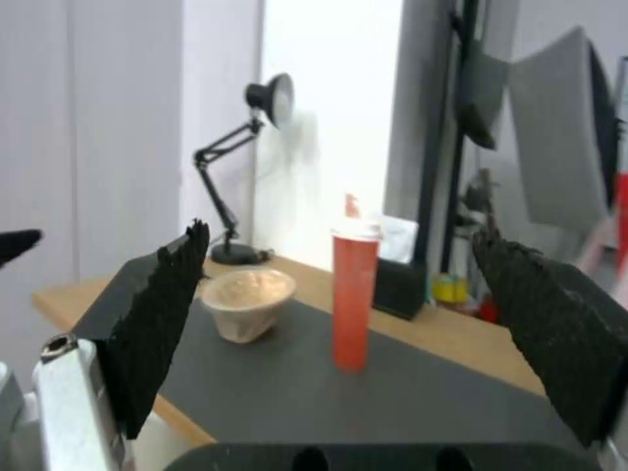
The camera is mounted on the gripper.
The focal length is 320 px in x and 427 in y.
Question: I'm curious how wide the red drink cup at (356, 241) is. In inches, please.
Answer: About 2.5in.

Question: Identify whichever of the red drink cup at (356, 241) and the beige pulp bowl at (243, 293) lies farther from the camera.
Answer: The beige pulp bowl.

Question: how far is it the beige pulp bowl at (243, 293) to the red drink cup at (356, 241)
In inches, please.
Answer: About 11.3in.

